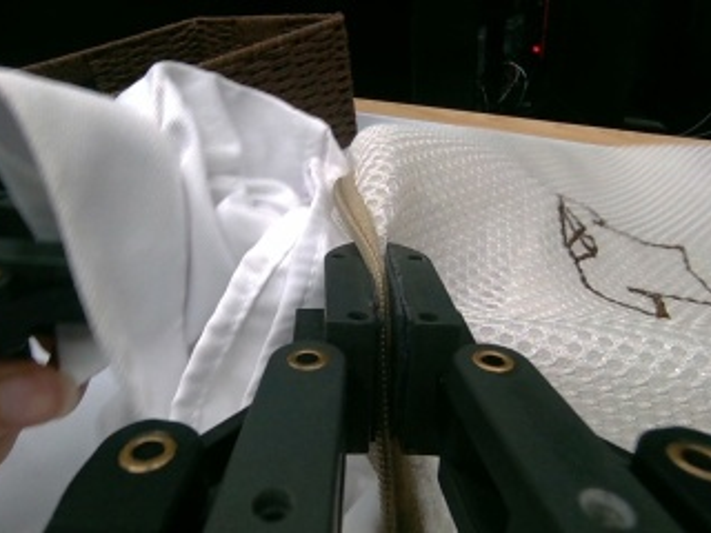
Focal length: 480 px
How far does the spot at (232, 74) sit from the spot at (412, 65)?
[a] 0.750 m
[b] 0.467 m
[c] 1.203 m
c
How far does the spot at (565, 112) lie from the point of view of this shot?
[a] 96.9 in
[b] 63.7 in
b
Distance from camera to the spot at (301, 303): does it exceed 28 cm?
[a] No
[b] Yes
a
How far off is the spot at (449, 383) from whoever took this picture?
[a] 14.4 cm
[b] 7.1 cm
b
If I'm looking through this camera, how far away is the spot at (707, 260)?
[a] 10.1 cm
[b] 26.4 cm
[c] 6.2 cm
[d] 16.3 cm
b
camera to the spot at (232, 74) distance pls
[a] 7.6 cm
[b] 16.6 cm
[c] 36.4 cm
c
